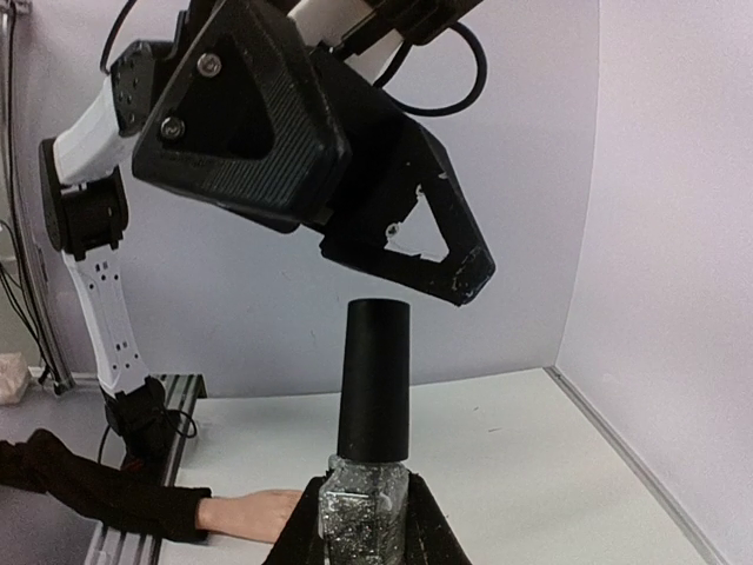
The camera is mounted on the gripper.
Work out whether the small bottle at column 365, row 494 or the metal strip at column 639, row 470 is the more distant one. the metal strip
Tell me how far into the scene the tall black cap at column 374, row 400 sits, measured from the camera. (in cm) 8.2 cm
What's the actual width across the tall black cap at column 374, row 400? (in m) 0.014 m
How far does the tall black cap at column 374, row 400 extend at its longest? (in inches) 1.4 in
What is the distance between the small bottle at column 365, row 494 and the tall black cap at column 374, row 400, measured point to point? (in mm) 20 mm
